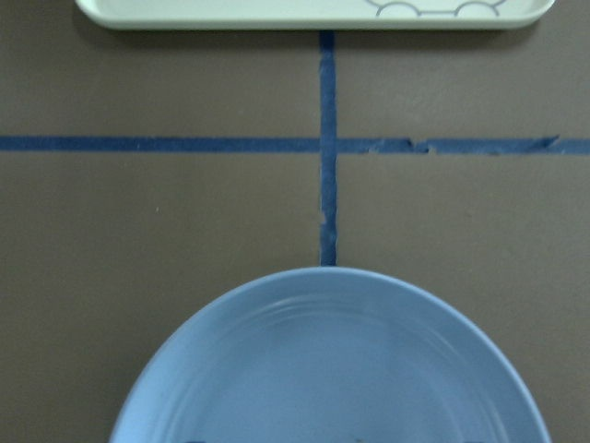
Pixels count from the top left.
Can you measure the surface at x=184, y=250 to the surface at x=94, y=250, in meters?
0.051 meters
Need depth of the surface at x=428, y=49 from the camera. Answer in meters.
0.270 meters
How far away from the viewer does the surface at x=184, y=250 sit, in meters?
0.239 meters
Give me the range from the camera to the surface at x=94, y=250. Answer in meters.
0.241 meters
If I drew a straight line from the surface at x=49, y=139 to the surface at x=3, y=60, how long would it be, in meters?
0.070 meters
